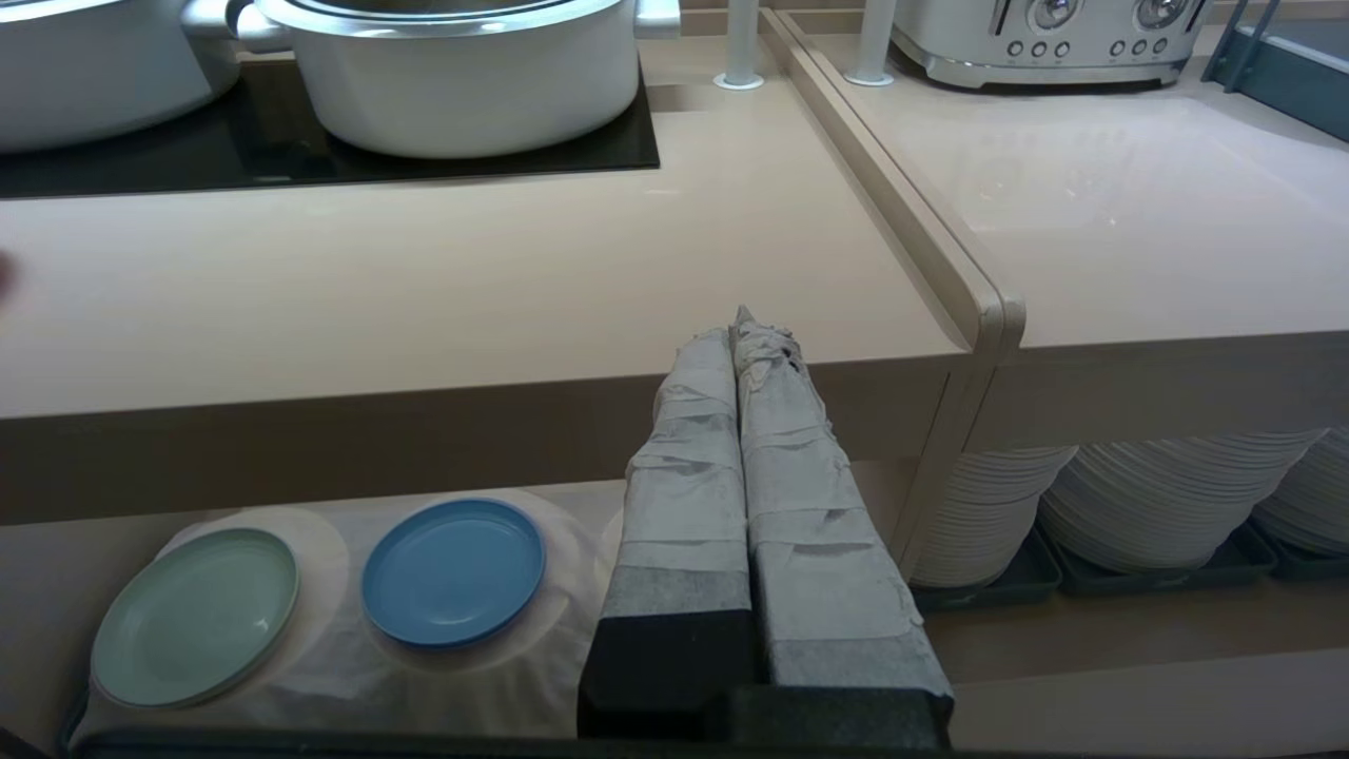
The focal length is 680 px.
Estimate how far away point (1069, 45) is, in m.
0.678
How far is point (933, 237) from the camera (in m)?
0.439
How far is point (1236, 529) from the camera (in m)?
0.826
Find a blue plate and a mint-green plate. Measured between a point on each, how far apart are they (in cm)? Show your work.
Blue plate: at (451, 578), depth ≈ 73.4 cm
Mint-green plate: at (198, 615), depth ≈ 70.7 cm
Gap in the image plane ≈ 26.3 cm
Depth gap = 73.4 - 70.7 = 2.7 cm
Straight-line distance = √(gap in the image plane² + depth gap²) = √(26.3² + 2.7²) = 26.4 cm
